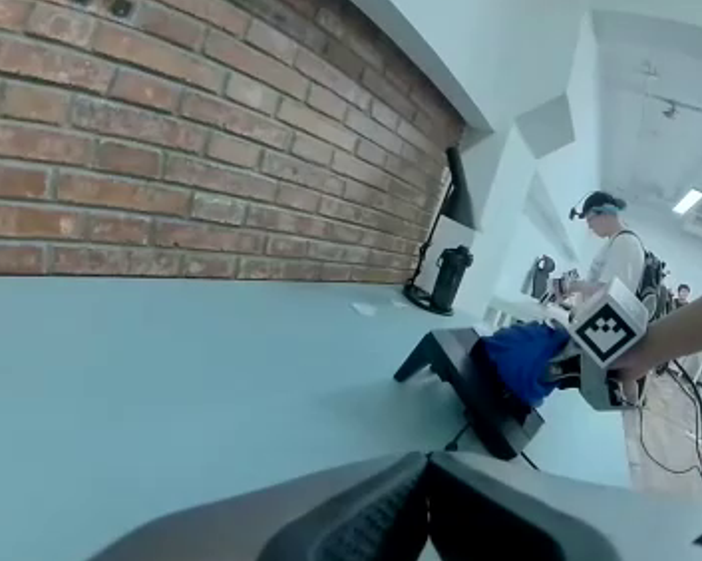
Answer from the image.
The z-distance from the camera to the spot at (400,102) is 80.9 cm.
The z-distance from the camera to the spot at (589,516) is 4.6 cm.
The z-distance from the camera to the spot at (428,60) is 68.4 cm.
The z-distance from the camera to the spot at (311,197) is 74.6 cm.
The z-distance from the camera to the spot at (307,225) is 76.5 cm.
